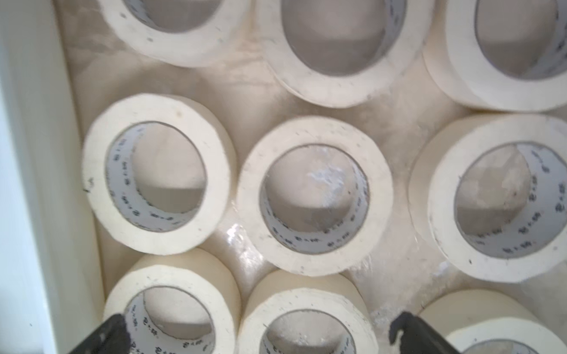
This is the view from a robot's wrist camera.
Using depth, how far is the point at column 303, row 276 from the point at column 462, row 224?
14.3 centimeters
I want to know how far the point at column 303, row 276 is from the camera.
24.8 centimeters
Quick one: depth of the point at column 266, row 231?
22.4 centimeters
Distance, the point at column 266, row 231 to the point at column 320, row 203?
5.9 centimeters
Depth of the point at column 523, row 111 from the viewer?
20.7 centimeters
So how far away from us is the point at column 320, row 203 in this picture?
25.8 centimeters
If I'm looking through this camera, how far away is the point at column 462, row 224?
26.1 centimeters
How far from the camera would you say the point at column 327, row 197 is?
25.7 centimeters
